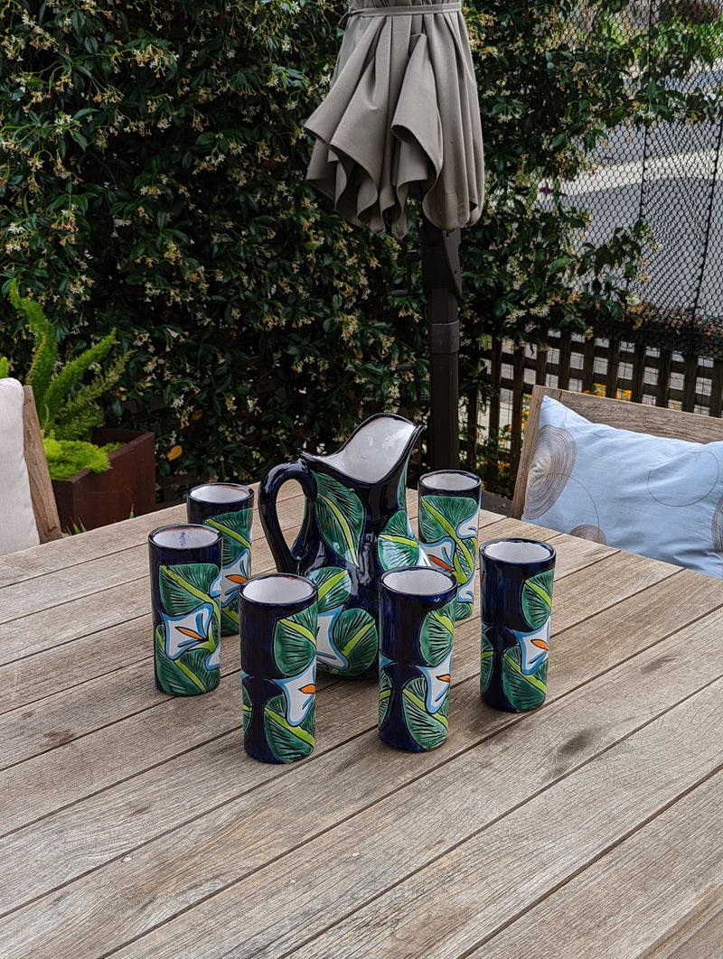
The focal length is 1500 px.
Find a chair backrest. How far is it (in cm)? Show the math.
Location: (39, 473)
Endpoints: (25, 386), (48, 540)
Size in pixels = sqrt((48 - 25)^2 + (540 - 386)^2) = 156 px
Physical size: about 20.5 cm
Depth = focal length * physical size / size in pixels = 1500 * 20.5 / 156 = 197.1 cm
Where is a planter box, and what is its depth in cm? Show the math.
Location: (110, 484)
Endpoints: (61, 527), (154, 442)
Size in pixels = sqrt((154 - 61)^2 + (527 - 442)^2) = 126 px
Physical size: about 22.2 cm
Depth = focal length * physical size / size in pixels = 1500 * 22.2 / 126 = 264.3 cm
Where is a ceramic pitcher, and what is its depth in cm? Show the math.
Location: (349, 535)
Endpoints: (335, 672), (362, 423)
Size in pixels = sqrt((362 - 335)^2 + (672 - 423)^2) = 250 px
Physical size: about 23.9 cm
Depth = focal length * physical size / size in pixels = 1500 * 23.9 / 250 = 143.4 cm
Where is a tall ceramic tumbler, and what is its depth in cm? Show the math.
Location: (278, 665)
Endpoints: (276, 572), (278, 760)
Size in pixels = sqrt((278 - 276)^2 + (760 - 572)^2) = 188 px
Physical size: about 16.6 cm
Depth = focal length * physical size / size in pixels = 1500 * 16.6 / 188 = 132.4 cm
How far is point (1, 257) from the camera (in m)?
2.633
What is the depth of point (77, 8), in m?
2.523
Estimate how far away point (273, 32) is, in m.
2.727
